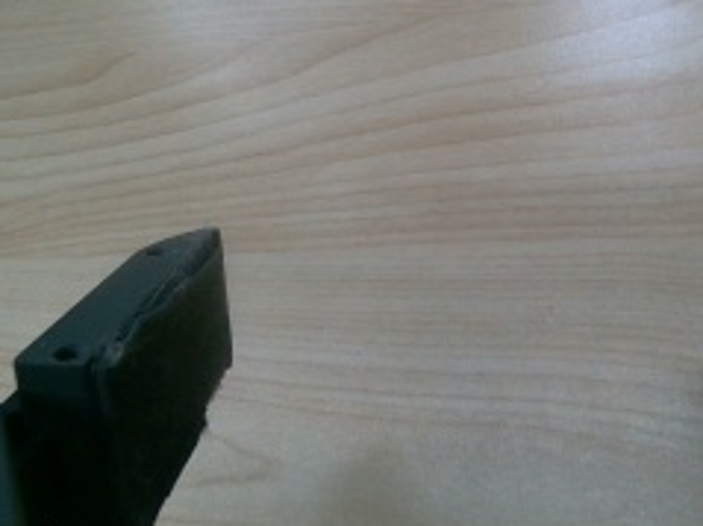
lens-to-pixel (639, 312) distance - 4.6 in
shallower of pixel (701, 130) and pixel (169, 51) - Pixel (701, 130)
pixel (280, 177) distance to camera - 6.6 in
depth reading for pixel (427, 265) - 5.5 in
